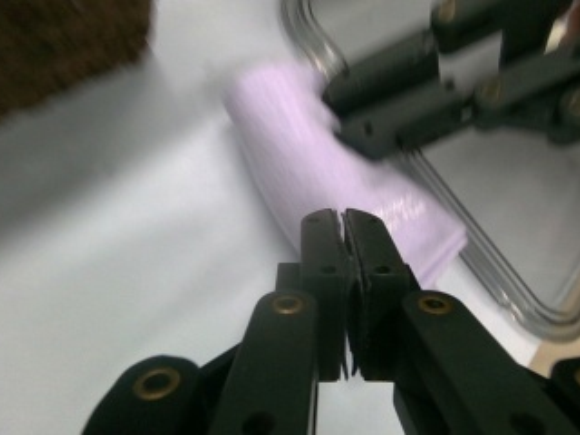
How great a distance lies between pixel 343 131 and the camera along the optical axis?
4.85 inches

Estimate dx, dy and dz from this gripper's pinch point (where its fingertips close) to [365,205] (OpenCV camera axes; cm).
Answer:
(0.8, -1.1, -0.5)

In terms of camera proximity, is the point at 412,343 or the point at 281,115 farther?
the point at 281,115

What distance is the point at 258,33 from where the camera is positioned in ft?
0.52

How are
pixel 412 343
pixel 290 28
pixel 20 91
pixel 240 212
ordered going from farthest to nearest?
pixel 290 28 > pixel 240 212 > pixel 20 91 > pixel 412 343

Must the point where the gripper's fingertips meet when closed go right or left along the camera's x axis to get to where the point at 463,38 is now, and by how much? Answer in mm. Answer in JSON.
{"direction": "right", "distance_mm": 45}

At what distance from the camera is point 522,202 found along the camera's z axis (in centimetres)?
18.2

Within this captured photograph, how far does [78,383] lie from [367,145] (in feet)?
0.35

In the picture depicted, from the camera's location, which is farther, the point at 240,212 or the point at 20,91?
the point at 240,212

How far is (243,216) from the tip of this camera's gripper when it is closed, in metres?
0.04

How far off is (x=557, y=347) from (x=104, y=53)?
207 mm

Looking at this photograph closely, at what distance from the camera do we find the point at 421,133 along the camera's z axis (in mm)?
124

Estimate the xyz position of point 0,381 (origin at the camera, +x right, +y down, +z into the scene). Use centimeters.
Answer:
(-7.4, 4.2, 10.2)

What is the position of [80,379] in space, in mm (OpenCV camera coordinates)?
(-57, 44, 108)

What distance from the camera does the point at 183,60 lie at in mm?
144

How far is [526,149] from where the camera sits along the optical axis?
7.60 inches

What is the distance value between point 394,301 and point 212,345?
73mm

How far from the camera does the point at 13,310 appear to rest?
0.350ft

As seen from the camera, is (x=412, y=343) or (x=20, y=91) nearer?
(x=412, y=343)

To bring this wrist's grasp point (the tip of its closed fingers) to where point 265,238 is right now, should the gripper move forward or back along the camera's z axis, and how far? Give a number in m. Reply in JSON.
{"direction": "forward", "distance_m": 0.023}

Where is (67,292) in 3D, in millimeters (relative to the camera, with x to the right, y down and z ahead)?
(-63, 21, 112)

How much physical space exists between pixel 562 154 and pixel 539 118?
118mm

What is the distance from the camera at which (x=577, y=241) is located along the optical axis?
18.8cm

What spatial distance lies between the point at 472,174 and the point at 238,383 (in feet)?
0.53

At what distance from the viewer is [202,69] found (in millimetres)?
145

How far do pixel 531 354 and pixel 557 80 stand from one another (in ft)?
0.37

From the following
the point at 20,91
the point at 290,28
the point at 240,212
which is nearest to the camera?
the point at 20,91
